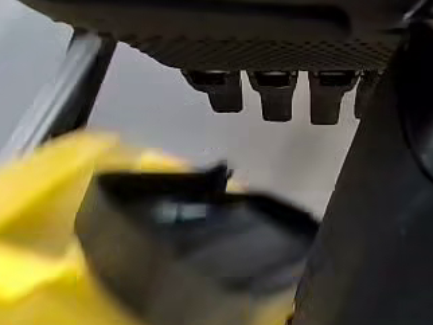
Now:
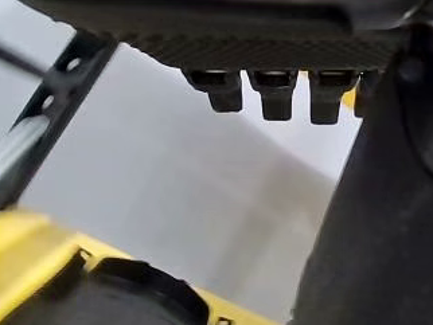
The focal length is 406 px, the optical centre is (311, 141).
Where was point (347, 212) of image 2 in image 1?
on the gripper
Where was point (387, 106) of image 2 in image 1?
on the gripper
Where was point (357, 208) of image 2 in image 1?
on the gripper
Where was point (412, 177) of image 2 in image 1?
on the gripper
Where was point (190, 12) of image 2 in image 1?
on the gripper
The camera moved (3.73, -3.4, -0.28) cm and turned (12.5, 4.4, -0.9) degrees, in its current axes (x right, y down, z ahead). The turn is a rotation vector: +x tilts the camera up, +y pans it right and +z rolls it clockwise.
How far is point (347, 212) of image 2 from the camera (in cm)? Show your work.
In image 1: it moves with the camera, so can't triangulate
Depth by eye ~ 7.5 cm
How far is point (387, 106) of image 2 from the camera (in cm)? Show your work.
In image 1: it moves with the camera, so can't triangulate
Depth by eye ~ 6.7 cm
